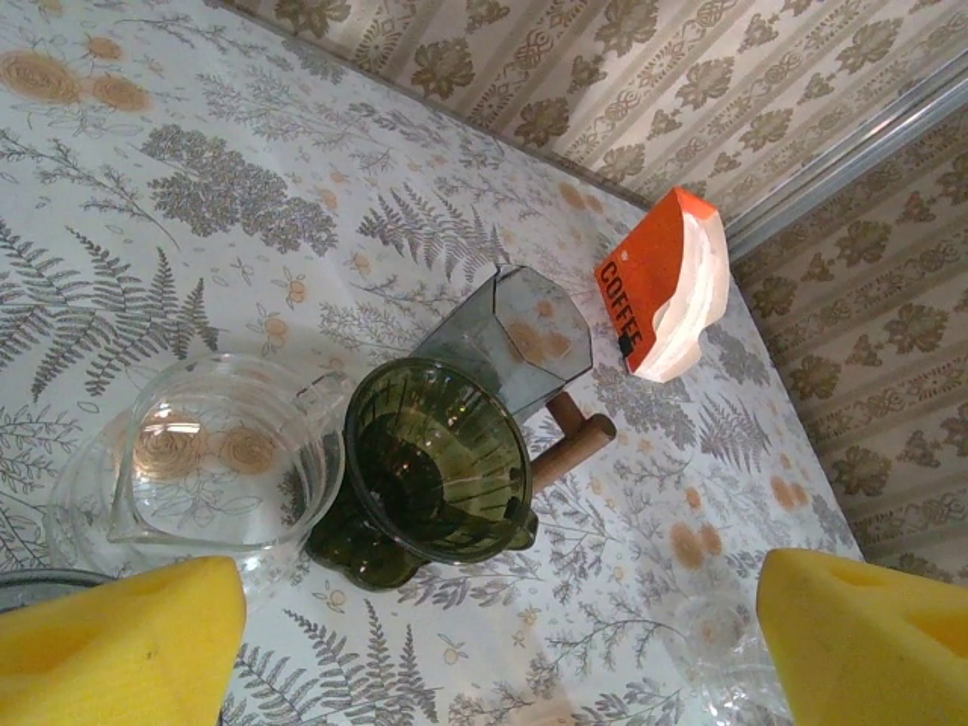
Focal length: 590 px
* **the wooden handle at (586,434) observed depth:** 35 cm
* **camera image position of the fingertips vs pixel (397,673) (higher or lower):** higher
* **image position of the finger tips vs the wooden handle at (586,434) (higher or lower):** lower
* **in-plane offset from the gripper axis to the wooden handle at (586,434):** right 6 cm, down 12 cm
